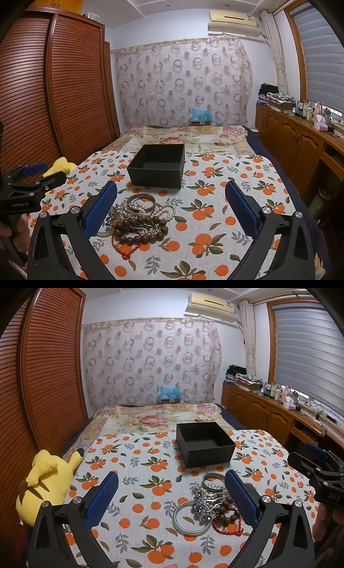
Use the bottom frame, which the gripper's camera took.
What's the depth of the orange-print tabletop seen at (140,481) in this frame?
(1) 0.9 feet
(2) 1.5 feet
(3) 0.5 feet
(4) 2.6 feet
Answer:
1
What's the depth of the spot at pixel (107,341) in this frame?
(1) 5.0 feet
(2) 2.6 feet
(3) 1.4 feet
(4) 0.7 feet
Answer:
1
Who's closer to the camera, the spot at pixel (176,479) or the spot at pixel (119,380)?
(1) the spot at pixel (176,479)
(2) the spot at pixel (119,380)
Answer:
1
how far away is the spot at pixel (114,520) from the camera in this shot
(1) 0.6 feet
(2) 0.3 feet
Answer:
1
